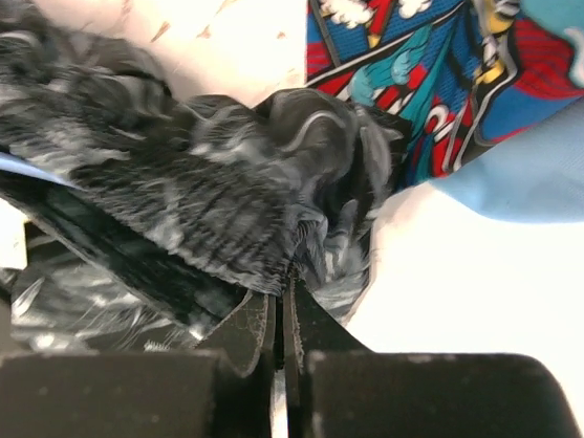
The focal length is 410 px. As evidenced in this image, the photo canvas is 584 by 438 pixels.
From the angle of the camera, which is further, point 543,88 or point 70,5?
point 70,5

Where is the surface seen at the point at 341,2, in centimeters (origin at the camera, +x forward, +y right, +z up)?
(30.6, 3.7, 16.2)

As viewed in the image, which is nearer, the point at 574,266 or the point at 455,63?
the point at 455,63

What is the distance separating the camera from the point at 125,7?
326 millimetres

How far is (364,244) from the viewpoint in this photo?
309mm

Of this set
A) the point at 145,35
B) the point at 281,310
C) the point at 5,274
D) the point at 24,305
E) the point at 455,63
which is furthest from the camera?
the point at 5,274

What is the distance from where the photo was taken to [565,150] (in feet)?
0.49

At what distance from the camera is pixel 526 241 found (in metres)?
0.31

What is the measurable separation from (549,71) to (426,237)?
21.4 centimetres

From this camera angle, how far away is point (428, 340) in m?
0.33

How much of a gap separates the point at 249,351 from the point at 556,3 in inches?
4.38

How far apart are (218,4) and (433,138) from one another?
0.20 metres

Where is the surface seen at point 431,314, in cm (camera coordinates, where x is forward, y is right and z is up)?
(32.5, 11.1, -7.6)

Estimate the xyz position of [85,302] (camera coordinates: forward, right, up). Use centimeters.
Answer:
(30.2, -15.4, -6.2)

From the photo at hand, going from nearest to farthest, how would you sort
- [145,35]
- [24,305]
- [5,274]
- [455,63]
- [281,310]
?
[281,310] < [455,63] < [24,305] < [145,35] < [5,274]

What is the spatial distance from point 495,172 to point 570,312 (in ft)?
0.52

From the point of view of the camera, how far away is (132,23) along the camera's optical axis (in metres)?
0.33

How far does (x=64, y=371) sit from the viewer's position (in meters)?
0.03

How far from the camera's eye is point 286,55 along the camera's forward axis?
0.32 m

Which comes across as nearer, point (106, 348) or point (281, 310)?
point (281, 310)

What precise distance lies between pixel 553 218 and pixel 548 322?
149 mm

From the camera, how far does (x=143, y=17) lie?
325 mm

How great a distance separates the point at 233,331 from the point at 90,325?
264 mm
